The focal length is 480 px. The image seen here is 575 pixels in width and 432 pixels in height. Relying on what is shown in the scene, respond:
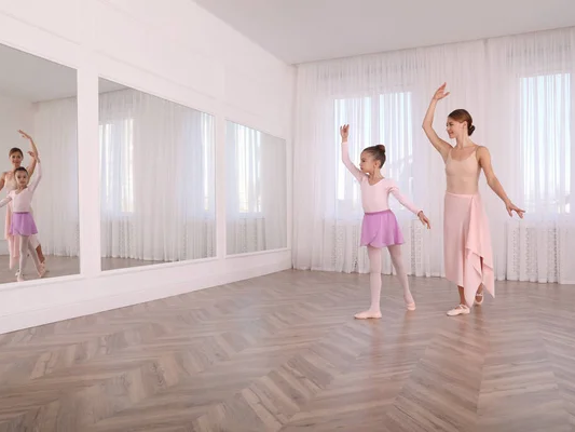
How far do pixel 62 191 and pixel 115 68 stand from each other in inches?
48.6

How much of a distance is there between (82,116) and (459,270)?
330cm

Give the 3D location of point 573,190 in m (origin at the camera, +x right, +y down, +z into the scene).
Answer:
(3.42, -0.30, 5.80)

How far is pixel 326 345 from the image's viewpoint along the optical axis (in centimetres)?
289

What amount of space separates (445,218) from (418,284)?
1.76m

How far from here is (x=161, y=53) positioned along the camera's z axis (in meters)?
4.75

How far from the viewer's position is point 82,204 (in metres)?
3.90

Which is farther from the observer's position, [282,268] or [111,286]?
[282,268]

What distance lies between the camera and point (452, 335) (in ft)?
10.3

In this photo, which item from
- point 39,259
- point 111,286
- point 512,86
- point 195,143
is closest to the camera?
point 39,259

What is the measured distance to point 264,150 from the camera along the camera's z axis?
6707 mm

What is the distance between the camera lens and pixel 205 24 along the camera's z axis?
543cm

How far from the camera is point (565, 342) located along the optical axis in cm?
297

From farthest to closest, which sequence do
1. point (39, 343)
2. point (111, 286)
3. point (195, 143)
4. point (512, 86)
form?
point (512, 86) > point (195, 143) > point (111, 286) > point (39, 343)

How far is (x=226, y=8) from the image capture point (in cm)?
534

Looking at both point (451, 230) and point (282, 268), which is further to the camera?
point (282, 268)

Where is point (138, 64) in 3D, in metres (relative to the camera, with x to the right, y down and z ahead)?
(-1.37, -1.40, 4.47)

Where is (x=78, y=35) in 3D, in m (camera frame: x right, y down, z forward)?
(-1.66, -1.44, 3.85)

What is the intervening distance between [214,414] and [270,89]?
5.65m

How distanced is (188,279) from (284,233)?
2.42 meters

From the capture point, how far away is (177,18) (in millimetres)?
4995

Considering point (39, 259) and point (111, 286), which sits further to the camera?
point (111, 286)

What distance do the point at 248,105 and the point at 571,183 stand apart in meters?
4.08
